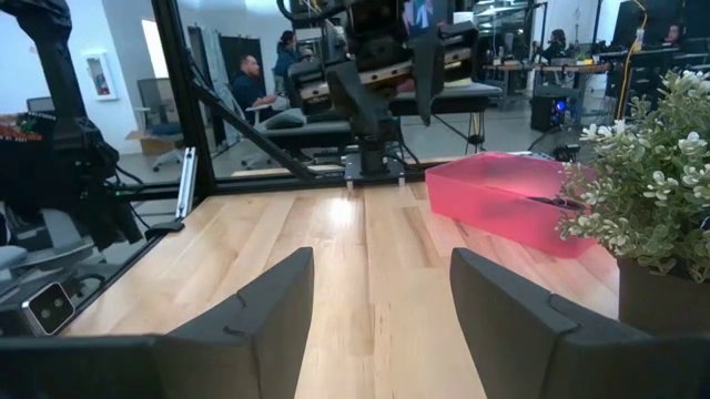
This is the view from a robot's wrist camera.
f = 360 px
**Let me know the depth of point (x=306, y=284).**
9.1 centimeters

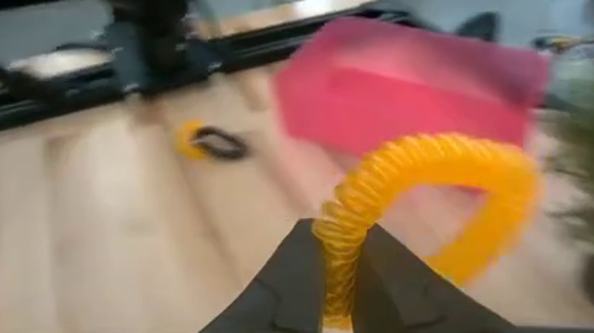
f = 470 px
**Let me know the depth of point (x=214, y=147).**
49.1 centimeters

